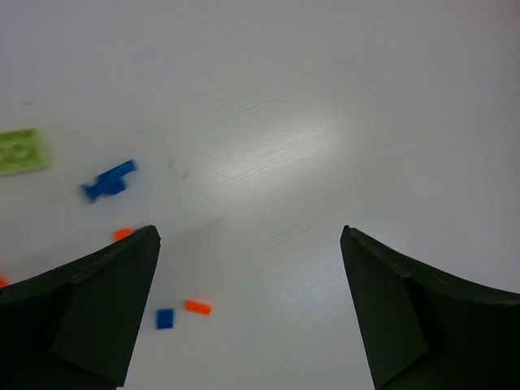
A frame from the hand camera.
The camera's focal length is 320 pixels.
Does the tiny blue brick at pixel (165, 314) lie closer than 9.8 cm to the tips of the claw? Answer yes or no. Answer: no
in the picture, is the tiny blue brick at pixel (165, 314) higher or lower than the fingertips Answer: lower
